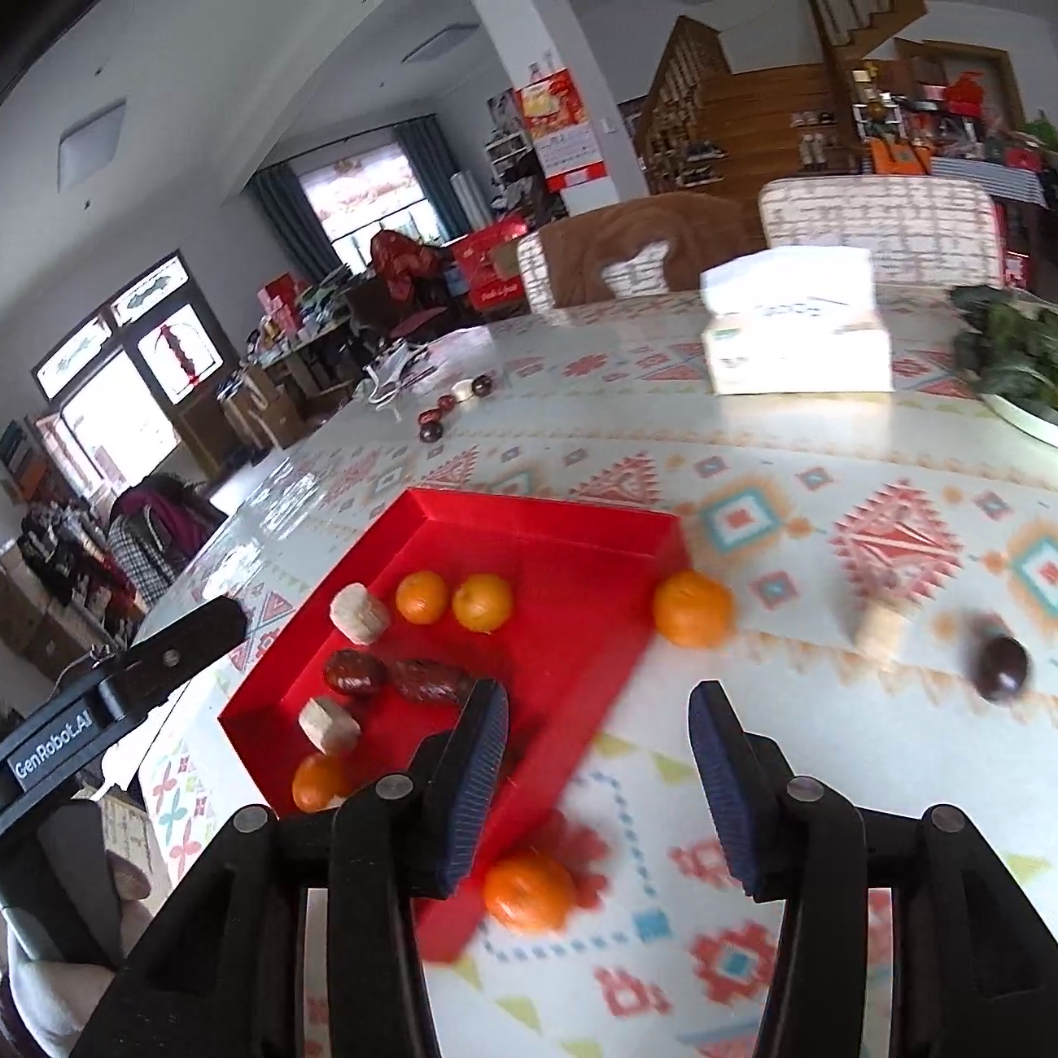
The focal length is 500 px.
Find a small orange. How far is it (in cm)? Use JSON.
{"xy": [690, 608], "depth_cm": 21.4}
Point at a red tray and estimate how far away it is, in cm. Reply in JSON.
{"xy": [582, 567], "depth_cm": 29.1}
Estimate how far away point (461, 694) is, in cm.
23.6
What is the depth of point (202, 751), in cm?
29.7
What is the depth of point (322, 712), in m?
0.24
